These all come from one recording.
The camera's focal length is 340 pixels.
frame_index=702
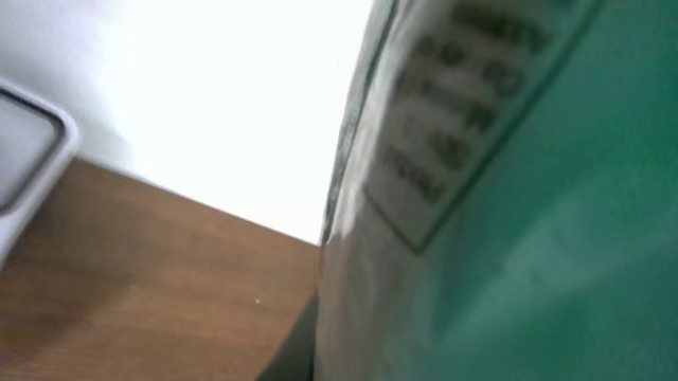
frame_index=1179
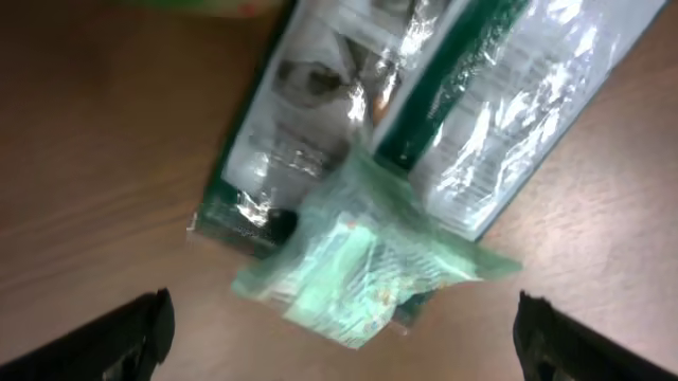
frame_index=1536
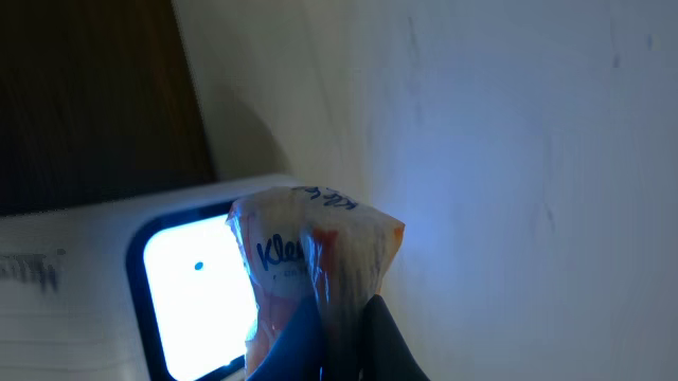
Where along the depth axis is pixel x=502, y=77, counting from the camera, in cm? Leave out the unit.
15.6
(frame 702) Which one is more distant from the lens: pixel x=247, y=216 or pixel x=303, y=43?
pixel x=247, y=216
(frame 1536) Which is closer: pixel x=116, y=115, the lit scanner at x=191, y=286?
lit scanner at x=191, y=286
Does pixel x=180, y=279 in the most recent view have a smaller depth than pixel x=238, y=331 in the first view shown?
yes
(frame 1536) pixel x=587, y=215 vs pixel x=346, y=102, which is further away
pixel x=346, y=102
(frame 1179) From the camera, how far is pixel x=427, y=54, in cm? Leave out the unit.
14.4
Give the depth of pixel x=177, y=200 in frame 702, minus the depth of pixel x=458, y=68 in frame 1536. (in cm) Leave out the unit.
21.4
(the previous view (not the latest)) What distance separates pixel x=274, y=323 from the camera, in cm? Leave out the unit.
22.3
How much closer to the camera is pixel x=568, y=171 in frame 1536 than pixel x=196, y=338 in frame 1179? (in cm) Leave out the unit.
7.8
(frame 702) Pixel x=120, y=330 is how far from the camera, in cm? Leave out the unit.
28.0
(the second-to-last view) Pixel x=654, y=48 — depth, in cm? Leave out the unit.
14.7
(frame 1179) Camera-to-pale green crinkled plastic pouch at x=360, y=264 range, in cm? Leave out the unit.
14.4
